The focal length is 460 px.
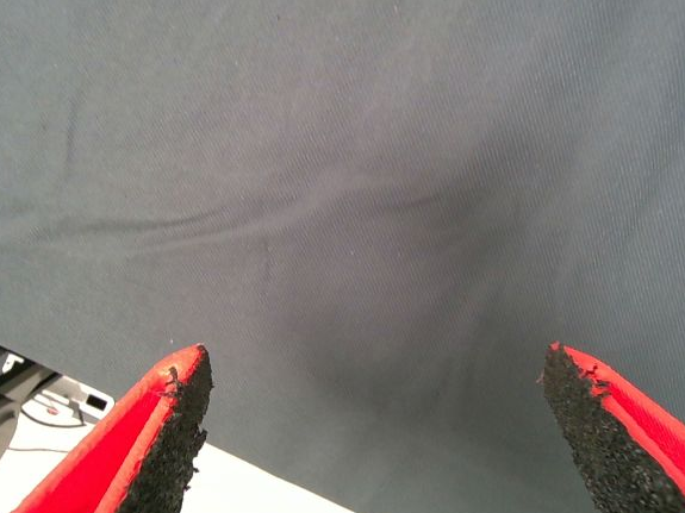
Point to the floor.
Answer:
[27, 469]

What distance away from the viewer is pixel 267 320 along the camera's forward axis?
0.171m

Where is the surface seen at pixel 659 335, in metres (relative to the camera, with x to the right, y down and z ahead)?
(0.115, 0.028, 0.166)

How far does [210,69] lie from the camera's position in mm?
142

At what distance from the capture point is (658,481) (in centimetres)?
6.6

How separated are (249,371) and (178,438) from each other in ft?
0.337

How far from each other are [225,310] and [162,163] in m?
0.057

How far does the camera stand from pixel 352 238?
0.159m

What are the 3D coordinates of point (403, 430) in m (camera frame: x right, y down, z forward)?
(0.024, 0.070, 0.185)

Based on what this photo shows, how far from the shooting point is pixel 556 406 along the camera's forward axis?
0.311 ft

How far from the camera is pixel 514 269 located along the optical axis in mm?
160

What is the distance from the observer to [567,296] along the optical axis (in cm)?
16.2

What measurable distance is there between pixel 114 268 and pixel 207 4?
96 millimetres

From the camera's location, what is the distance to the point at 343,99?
0.471ft

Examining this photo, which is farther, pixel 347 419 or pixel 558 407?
pixel 347 419

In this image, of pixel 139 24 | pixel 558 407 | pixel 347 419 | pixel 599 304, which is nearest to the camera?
pixel 558 407

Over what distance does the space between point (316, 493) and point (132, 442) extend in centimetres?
15.0
